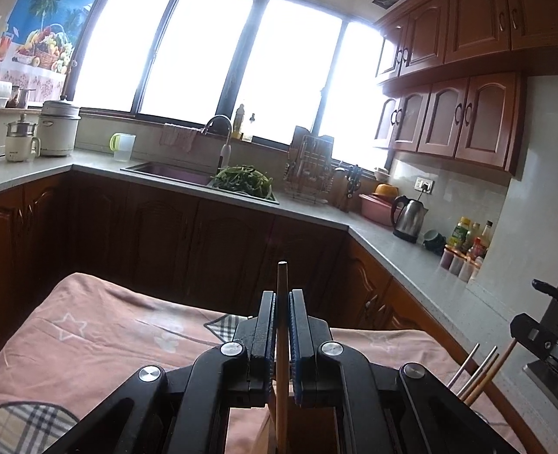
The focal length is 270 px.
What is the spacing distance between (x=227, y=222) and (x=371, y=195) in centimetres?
96.1

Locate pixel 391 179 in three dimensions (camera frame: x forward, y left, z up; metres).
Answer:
(1.914, -0.865, 0.368)

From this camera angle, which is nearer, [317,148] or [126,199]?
[126,199]

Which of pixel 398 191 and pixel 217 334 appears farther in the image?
pixel 398 191

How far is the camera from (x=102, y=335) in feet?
0.997

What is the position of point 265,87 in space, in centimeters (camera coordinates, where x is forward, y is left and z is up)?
(172.0, 9.4, 99.1)

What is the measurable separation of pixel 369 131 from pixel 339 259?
105.5 centimetres

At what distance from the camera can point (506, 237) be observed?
678 mm

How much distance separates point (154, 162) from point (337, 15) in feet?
5.706

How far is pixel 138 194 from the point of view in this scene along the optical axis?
3.589 ft

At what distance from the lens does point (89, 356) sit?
0.852 ft

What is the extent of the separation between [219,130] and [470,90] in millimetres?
1418

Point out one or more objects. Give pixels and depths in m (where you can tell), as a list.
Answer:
- sink (167, 171)
- pink cloth (97, 335): 0.300 m
- wooden chopstick (281, 361): 0.109 m
- kettle (409, 214): 1.318 m

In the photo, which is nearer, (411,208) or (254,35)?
(411,208)

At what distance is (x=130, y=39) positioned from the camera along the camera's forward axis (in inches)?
56.23

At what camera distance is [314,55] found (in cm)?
168.4

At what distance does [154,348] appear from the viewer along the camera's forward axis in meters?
0.327

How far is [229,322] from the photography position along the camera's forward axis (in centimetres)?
44.0
